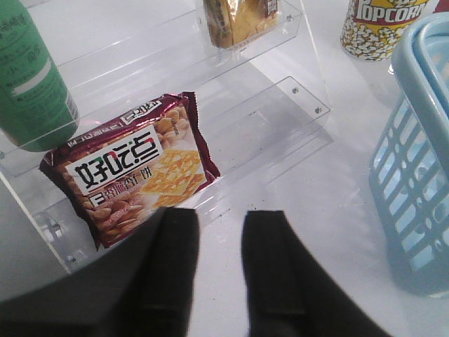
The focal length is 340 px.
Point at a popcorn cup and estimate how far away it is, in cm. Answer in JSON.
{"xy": [374, 26], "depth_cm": 48.5}
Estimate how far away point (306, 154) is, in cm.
44.1
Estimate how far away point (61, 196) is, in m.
0.40
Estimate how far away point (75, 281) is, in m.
0.07
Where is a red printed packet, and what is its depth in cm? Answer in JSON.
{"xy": [141, 163], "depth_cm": 31.7}
